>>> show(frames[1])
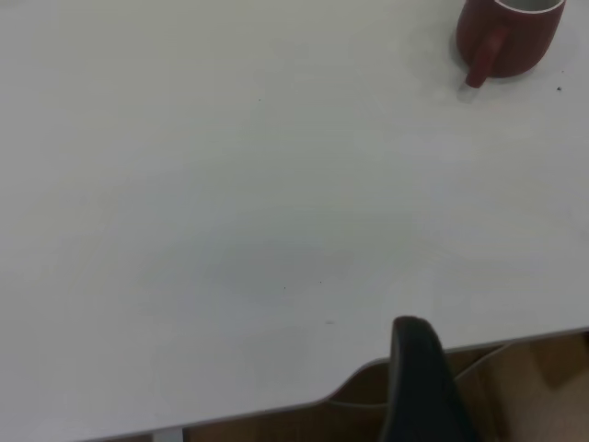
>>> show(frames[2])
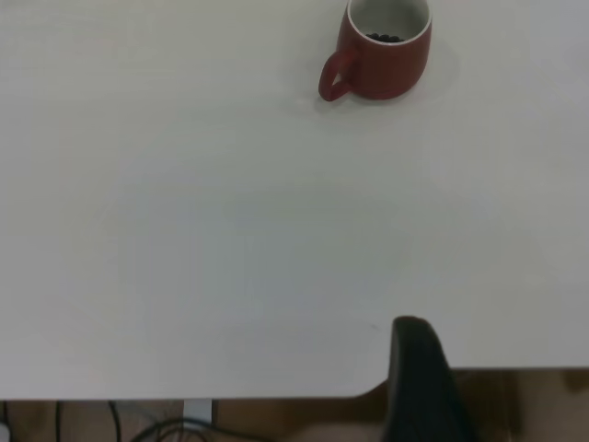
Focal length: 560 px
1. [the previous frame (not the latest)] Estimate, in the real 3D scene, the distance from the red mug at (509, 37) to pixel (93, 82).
Roughly 15.9 in
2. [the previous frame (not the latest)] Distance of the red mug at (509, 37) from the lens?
Roughly 20.1 in
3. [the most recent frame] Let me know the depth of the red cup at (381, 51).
Roughly 20.4 in
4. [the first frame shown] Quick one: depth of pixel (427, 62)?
Roughly 23.0 in
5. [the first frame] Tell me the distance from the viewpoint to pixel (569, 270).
Roughly 19.1 in
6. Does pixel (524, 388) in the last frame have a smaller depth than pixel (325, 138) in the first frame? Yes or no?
No
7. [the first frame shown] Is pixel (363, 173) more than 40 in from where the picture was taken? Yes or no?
No
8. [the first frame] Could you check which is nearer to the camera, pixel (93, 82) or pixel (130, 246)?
Pixel (130, 246)
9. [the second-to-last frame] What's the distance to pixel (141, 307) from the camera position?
Roughly 18.8 in
